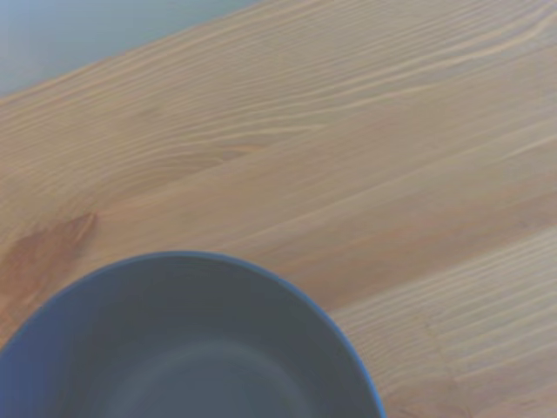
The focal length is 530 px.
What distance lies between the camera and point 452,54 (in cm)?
25.6

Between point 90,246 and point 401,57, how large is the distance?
170 mm

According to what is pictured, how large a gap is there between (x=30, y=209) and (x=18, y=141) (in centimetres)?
4.1

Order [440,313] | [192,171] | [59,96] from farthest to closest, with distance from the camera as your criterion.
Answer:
[59,96], [192,171], [440,313]

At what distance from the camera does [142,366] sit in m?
0.204

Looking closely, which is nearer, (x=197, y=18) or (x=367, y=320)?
(x=367, y=320)

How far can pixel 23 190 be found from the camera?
25.8 cm

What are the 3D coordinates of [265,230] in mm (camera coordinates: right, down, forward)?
(-5, 8, 232)

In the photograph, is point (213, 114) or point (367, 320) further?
point (213, 114)

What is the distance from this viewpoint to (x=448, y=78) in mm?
250

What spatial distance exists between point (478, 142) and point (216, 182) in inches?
4.61

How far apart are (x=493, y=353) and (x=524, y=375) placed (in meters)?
0.012

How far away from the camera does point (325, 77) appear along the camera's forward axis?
0.855ft

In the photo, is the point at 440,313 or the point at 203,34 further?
the point at 203,34

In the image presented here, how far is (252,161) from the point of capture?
247 millimetres

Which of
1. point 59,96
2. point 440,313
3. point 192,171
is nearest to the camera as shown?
point 440,313

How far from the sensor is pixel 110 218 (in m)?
0.245

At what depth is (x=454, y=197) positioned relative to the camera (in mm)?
226

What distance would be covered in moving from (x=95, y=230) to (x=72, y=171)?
3.5cm

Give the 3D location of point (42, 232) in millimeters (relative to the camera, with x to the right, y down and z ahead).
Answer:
(-107, 10, 246)

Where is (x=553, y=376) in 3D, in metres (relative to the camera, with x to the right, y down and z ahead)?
(0.099, 0.059, 0.193)

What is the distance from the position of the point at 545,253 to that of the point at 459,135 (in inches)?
2.43

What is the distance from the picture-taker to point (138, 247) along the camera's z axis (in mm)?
237
